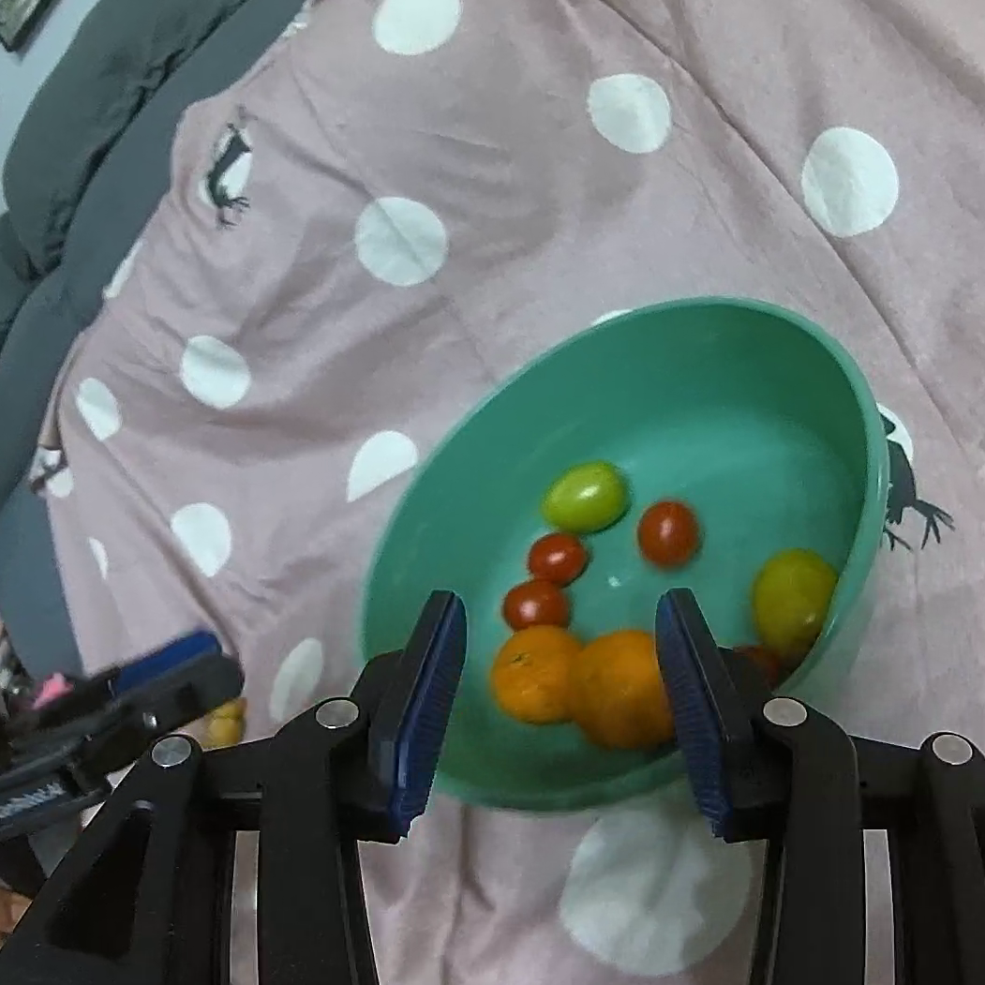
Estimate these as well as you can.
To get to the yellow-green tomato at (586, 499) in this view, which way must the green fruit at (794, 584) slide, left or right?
left
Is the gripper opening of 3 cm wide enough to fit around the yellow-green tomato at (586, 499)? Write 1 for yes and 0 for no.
0
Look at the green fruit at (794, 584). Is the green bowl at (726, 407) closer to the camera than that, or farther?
farther
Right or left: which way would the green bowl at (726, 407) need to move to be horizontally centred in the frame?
left
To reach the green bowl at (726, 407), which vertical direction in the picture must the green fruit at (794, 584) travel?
up
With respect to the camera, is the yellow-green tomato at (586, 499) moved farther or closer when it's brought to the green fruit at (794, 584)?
closer
